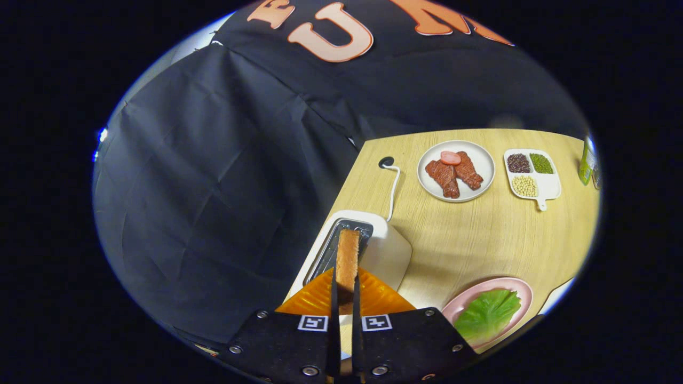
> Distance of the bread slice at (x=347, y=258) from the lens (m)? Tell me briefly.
0.135 m.
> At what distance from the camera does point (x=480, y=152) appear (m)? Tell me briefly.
0.339 m from the camera.
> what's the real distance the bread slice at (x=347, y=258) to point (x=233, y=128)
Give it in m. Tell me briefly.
Somewhere around 0.843 m.
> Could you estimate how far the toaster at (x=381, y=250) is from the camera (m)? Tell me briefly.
The toaster at (x=381, y=250) sits about 0.223 m away.
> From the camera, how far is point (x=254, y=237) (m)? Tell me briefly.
About 0.732 m from the camera.
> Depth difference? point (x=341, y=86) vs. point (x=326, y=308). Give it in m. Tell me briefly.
0.554 m behind.
